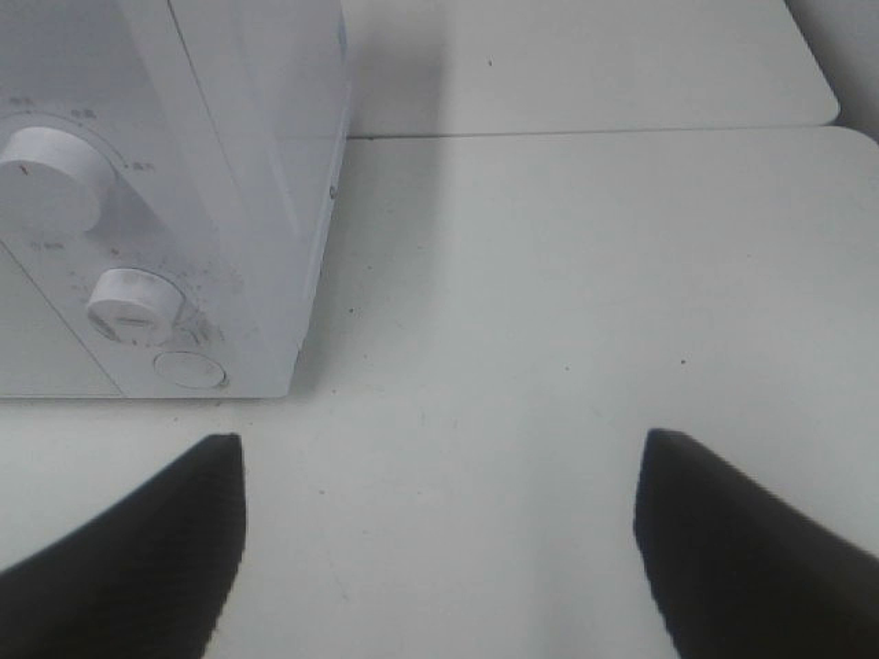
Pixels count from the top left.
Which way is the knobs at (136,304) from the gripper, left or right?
left
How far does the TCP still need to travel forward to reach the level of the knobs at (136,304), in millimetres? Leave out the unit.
173
